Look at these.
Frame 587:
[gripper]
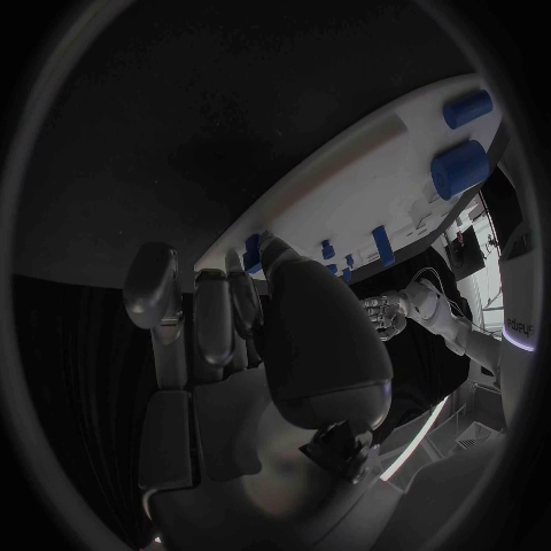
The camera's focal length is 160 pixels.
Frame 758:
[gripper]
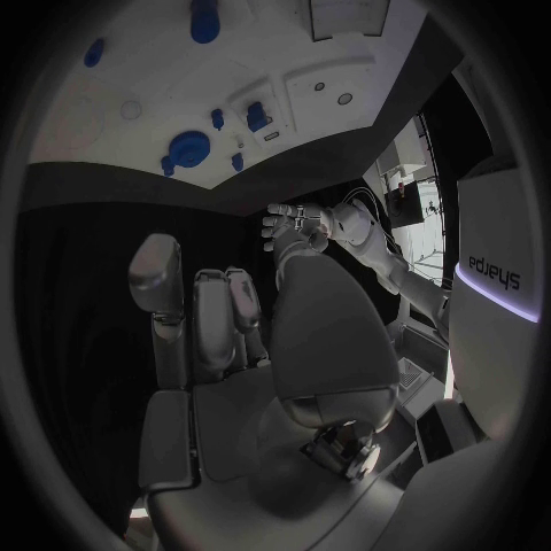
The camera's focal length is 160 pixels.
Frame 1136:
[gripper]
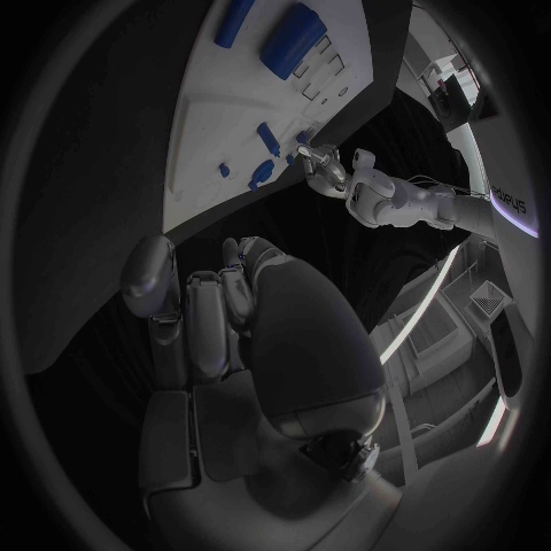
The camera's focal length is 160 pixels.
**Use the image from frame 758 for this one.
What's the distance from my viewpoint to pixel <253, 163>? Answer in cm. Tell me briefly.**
Close to 30.0 cm.

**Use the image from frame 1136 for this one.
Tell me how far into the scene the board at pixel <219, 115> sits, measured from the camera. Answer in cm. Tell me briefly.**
11.9 cm, roughly.

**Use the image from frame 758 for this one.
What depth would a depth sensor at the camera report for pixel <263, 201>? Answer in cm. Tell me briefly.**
61.6 cm.

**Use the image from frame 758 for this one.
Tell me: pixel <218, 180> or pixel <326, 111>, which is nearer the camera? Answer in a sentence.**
Pixel <326, 111> is the nearer one.

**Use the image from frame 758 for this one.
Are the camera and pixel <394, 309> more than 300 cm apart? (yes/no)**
no

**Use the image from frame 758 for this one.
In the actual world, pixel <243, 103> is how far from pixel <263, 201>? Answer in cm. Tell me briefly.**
About 48.8 cm.

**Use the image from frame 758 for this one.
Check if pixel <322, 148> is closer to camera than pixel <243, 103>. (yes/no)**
no

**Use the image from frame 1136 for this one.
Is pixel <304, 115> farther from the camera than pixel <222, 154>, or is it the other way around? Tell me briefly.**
Pixel <304, 115>, I'd say.

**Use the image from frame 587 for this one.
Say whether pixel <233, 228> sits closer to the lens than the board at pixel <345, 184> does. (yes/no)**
no

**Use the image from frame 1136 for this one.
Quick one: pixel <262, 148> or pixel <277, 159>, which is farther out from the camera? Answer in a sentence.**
I'd go with pixel <277, 159>.

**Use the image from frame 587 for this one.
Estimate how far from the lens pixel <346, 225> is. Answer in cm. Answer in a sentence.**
Pixel <346, 225> sits about 14.5 cm away.

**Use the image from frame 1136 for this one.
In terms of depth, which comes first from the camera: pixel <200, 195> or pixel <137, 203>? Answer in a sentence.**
It's pixel <137, 203>.

